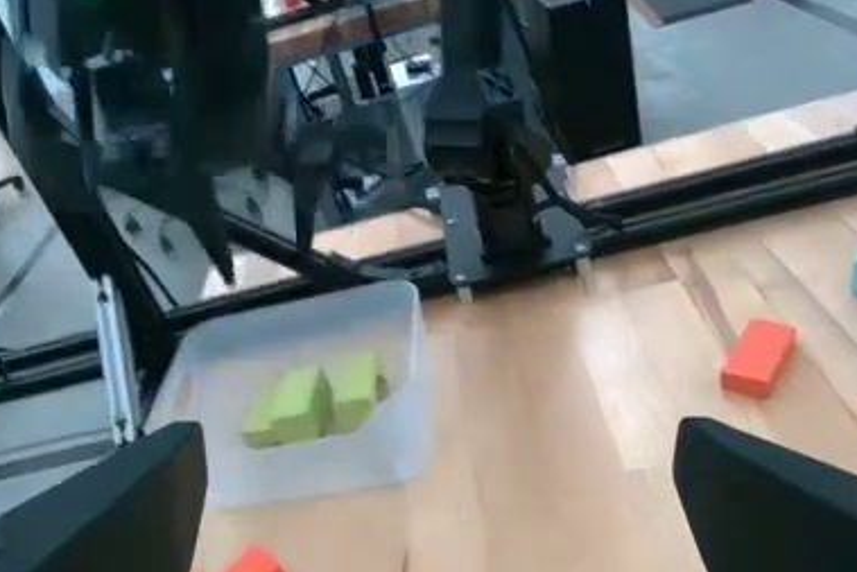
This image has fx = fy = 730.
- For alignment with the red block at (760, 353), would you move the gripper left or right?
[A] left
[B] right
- [B]
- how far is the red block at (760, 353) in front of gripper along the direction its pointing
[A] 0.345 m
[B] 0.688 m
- [A]
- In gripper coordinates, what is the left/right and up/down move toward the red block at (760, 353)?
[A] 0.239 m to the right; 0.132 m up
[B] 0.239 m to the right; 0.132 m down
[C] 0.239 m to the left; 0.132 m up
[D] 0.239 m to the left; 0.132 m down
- [B]
